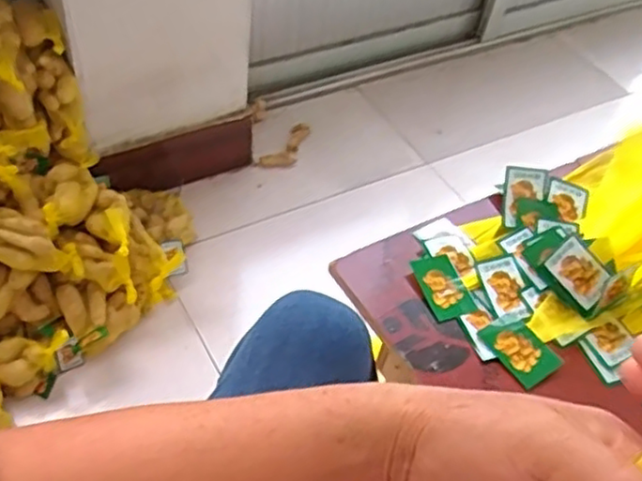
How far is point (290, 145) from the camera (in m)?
1.361
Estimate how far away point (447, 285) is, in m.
0.577
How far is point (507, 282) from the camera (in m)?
0.572
